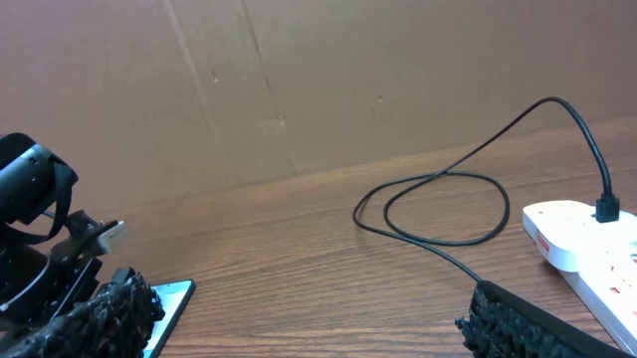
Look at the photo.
Query: Report fingertip-to-phone at pixel x=175, y=291 range. A rough figure will do. Use a full sentence.
Result: The separation between the fingertips and the phone at pixel x=175, y=291 measures 38 cm.
